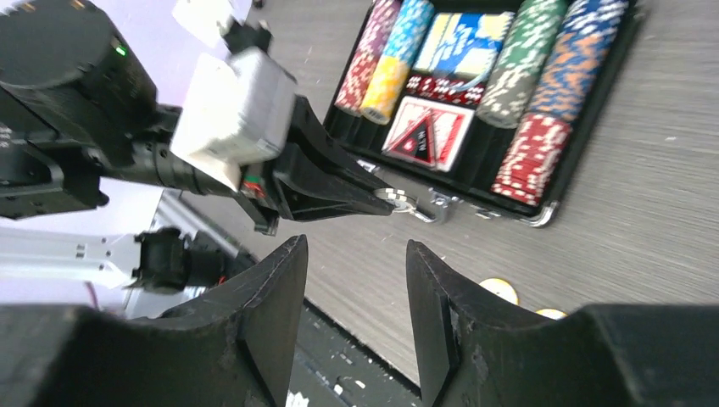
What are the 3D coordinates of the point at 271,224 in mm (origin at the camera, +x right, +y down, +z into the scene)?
(-67, 15, 273)

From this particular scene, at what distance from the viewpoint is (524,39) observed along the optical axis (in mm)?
320

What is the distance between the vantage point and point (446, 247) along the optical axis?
378 mm

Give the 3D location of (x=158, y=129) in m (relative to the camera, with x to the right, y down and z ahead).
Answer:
(-0.127, -0.047, 0.227)

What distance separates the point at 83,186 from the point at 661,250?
0.410 metres

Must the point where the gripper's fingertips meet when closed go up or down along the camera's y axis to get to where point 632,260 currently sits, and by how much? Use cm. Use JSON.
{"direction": "down", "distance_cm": 2.7}

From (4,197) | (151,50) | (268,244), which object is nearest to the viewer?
(4,197)

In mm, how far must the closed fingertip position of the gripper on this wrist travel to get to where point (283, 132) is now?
60

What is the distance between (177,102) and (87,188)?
0.587 m

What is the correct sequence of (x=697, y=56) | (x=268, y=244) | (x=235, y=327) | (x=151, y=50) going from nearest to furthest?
(x=235, y=327)
(x=697, y=56)
(x=268, y=244)
(x=151, y=50)

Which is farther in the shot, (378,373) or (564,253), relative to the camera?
(378,373)

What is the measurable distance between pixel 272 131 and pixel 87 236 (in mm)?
423

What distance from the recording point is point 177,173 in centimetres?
23.3

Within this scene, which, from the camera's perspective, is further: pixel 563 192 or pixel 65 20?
pixel 563 192

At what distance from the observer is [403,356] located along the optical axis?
0.385m

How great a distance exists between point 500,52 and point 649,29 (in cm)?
11.7

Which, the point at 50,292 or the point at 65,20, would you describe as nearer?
the point at 65,20

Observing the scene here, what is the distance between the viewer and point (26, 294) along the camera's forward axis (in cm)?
66.5

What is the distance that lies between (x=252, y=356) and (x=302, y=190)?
0.151 meters

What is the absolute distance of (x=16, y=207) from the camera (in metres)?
0.232

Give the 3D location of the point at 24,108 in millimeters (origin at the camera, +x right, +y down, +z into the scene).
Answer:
(-171, -49, 184)

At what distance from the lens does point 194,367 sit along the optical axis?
0.177ft

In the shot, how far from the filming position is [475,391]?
64 millimetres

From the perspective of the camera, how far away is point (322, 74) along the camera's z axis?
0.557 meters

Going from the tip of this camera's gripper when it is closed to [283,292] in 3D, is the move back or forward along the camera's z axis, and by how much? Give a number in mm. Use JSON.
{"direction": "back", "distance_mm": 45}

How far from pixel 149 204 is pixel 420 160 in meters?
0.677

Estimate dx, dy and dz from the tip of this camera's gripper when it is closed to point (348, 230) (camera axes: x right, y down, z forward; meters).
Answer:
(-0.013, 0.015, 0.314)
